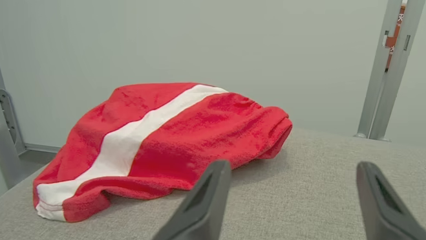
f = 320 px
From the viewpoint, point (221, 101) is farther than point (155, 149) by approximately 5.6 centimetres.
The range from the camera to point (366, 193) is 8.7 centimetres.
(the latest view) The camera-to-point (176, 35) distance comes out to 83.1 centimetres.
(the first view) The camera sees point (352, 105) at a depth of 76.5 centimetres.
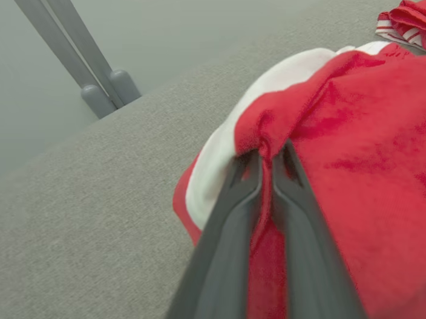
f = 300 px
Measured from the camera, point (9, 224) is 32.0 centimetres away.
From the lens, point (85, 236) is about 28.7 centimetres away.
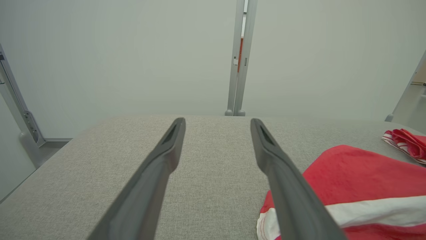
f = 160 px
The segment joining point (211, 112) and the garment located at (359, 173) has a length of 67.5 centimetres.
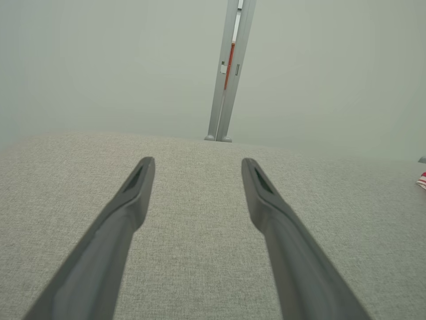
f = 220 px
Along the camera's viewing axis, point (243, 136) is 84.8 centimetres out.
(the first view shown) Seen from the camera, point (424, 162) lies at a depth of 39.1 centimetres.
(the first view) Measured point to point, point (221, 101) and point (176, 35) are 49.2 centimetres apart.
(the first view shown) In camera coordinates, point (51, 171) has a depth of 35.1 centimetres.
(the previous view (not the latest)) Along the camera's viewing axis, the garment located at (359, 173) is 20.9 centimetres out.
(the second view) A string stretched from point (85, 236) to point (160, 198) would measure 7.1 centimetres.
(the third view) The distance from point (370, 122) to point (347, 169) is 48.8 centimetres.
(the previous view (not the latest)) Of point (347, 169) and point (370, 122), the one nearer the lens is point (347, 169).
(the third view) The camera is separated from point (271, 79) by 78.4 centimetres.
